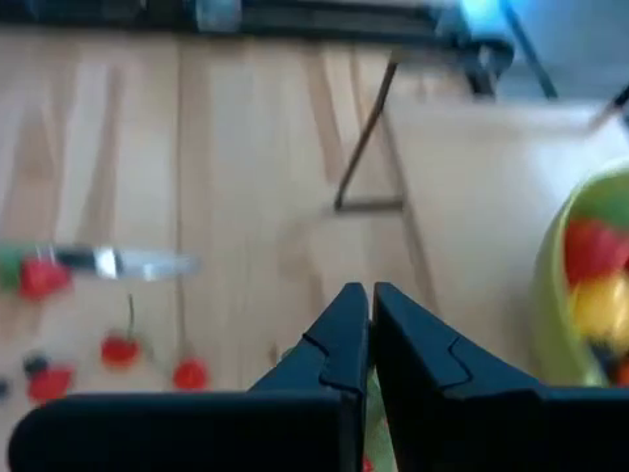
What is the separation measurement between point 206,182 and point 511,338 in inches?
11.60

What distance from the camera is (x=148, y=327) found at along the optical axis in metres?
0.340

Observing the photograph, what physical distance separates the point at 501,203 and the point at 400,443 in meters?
0.214

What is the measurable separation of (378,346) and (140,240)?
0.320 m

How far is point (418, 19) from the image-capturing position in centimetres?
55.4

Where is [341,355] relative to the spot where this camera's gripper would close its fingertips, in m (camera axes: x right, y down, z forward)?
(-0.012, 0.001, -0.039)

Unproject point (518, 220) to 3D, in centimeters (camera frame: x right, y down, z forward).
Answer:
(12.8, -0.9, 26.1)

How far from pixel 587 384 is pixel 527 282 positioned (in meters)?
0.110

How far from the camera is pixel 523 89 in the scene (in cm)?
185.9

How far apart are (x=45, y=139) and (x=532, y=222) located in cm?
41.6

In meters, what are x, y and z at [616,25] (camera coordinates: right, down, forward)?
(1.655, -1.152, 2.231)

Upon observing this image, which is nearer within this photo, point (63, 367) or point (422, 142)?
point (422, 142)

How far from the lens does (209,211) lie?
393mm

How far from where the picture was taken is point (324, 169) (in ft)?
1.424

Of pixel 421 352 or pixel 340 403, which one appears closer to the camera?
pixel 340 403

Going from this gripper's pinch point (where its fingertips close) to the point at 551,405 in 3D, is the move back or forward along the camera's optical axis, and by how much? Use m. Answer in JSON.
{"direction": "back", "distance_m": 0.073}

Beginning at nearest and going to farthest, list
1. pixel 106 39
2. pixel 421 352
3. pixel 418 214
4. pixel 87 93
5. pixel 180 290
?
pixel 421 352 < pixel 418 214 < pixel 180 290 < pixel 87 93 < pixel 106 39

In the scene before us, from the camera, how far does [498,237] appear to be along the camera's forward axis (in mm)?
253

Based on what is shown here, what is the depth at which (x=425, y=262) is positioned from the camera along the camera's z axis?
0.240 metres

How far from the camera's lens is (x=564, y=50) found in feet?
6.735

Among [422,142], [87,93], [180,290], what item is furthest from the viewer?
[87,93]

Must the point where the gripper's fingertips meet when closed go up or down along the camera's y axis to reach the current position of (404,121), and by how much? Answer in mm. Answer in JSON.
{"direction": "up", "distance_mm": 94}

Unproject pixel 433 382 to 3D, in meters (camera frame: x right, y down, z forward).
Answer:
(0.018, 0.022, 0.064)

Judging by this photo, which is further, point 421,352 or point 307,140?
point 307,140

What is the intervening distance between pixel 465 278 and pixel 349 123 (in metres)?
0.276

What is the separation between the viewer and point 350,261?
15.42 inches

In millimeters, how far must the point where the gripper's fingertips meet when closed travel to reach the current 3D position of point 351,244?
292
